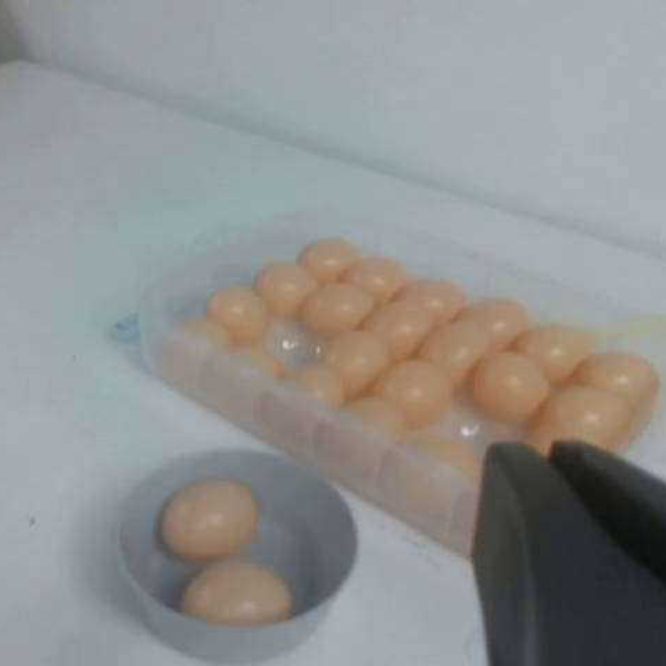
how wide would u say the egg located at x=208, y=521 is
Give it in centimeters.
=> That'd be about 5.1 centimeters.
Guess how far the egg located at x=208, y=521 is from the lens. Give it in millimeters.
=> 436 millimeters, roughly.
